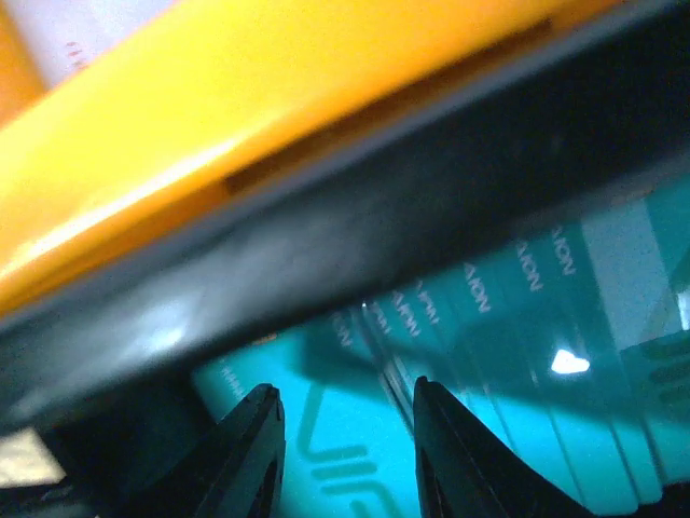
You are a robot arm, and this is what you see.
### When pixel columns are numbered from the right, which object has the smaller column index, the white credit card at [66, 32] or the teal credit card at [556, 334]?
the teal credit card

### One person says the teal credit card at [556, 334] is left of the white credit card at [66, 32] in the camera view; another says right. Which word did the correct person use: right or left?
right

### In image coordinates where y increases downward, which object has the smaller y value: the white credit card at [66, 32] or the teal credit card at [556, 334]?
the white credit card

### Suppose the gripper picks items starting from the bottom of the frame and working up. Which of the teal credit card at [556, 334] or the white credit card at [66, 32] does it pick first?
the teal credit card

